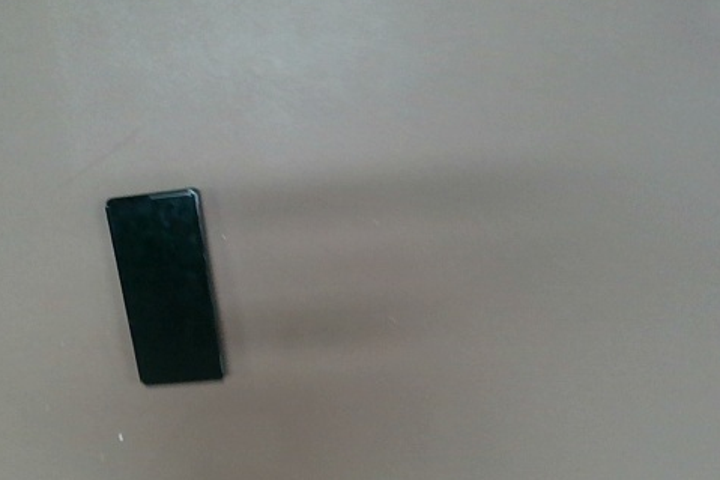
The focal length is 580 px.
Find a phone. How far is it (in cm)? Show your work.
Location: (166, 288)
Endpoints: (151, 195), (180, 382)
Size in pixels = √((180 − 151)² + (382 − 195)²) = 189 px
True size ≈ 15.6 cm
Depth = focal length × true size / size in pixels = 580 × 15.6 / 189 = 47.9 cm
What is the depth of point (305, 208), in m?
0.446
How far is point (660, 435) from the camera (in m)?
0.495
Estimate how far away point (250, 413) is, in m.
0.504
